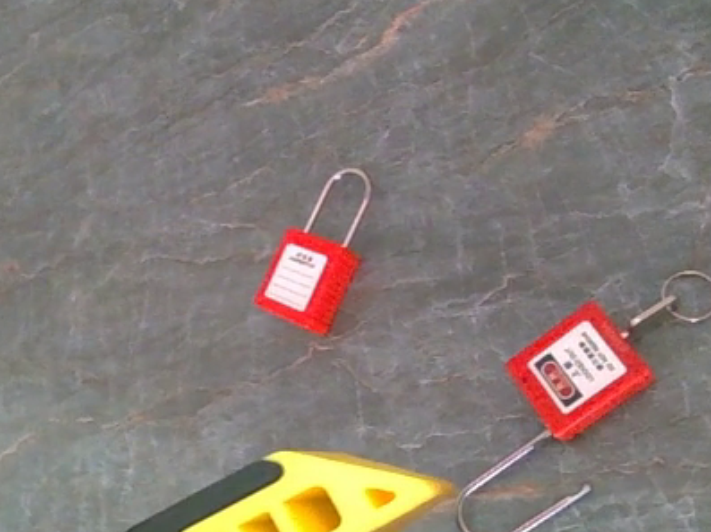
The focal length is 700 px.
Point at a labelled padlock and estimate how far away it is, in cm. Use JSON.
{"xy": [308, 276], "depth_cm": 35.2}
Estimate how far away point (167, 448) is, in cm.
39.6
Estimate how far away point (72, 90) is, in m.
0.512
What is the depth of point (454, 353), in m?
0.329
